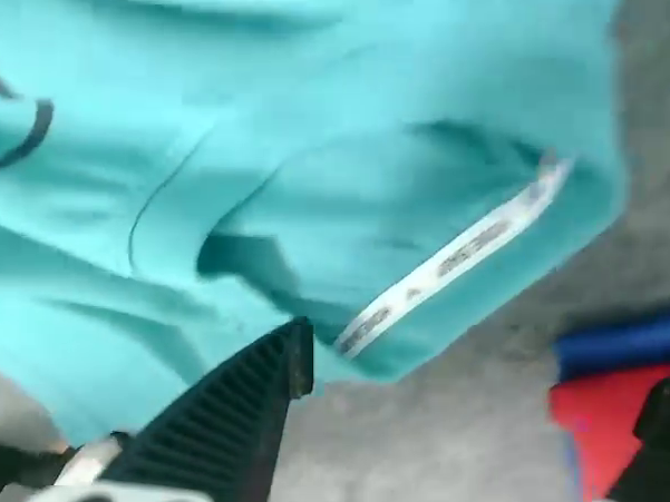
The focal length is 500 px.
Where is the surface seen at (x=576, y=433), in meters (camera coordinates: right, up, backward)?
(0.071, -0.054, -0.146)

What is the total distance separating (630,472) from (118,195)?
0.474ft

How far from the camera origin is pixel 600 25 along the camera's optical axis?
109mm

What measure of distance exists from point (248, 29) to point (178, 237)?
64mm

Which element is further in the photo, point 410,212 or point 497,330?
point 497,330

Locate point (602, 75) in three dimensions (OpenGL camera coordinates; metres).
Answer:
(0.062, 0.041, -0.115)

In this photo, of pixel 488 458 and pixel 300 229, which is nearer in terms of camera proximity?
pixel 300 229

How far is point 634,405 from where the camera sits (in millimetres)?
137

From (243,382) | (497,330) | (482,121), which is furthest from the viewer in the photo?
(497,330)

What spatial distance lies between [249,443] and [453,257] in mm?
87

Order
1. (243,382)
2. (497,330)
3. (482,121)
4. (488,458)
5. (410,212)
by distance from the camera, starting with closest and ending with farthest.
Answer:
1. (243,382)
2. (482,121)
3. (410,212)
4. (497,330)
5. (488,458)

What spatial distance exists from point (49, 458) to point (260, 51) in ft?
0.885

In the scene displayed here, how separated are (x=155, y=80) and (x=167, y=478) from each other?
10.1 cm

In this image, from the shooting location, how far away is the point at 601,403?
0.141 metres

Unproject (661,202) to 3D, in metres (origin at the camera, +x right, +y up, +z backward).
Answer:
(0.087, 0.013, -0.131)

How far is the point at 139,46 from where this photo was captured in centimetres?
13.2

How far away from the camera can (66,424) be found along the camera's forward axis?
254 millimetres

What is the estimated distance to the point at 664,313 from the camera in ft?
0.496

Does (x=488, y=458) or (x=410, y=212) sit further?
(x=488, y=458)

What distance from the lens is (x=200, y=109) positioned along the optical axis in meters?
0.140

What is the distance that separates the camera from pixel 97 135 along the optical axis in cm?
14.8

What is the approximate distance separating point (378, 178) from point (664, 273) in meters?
0.088

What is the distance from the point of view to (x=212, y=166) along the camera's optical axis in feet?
0.481
